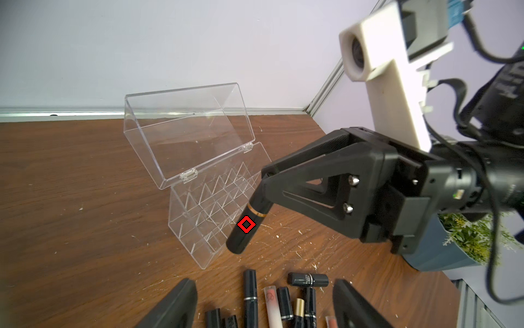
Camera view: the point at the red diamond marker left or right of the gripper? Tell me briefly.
Confirmed: left.
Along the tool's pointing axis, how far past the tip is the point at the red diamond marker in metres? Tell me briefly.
Close to 0.064 m.
